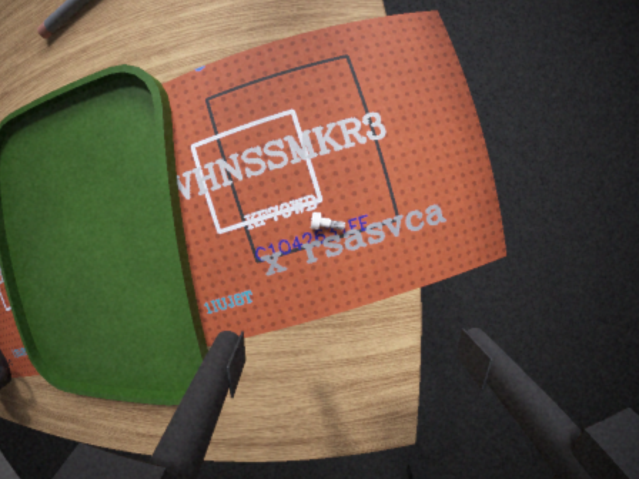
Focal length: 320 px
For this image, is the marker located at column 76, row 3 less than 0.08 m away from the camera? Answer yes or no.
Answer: No
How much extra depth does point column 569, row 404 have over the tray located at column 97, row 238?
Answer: Around 0.905 m
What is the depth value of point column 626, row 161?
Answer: Around 0.917 m
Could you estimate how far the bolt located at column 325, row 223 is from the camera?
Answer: Around 0.217 m
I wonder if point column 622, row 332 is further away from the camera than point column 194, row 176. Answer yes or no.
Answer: Yes
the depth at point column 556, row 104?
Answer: Around 0.872 m
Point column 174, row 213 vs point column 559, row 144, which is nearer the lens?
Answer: Point column 174, row 213
